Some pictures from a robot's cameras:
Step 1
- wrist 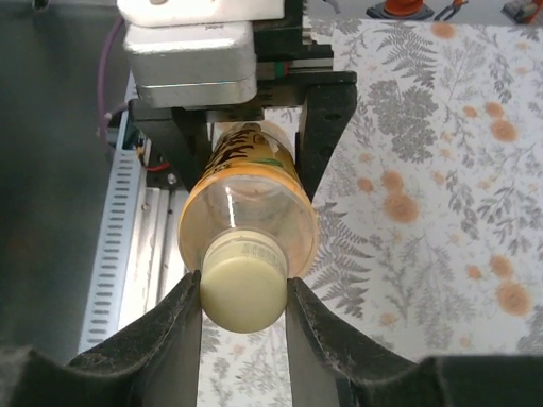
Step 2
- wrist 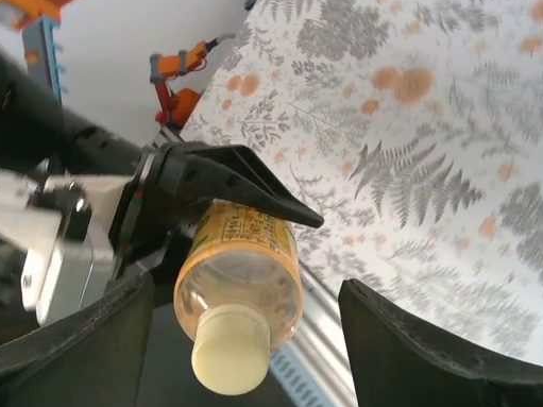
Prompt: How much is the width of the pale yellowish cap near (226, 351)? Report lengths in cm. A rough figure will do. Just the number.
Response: 3

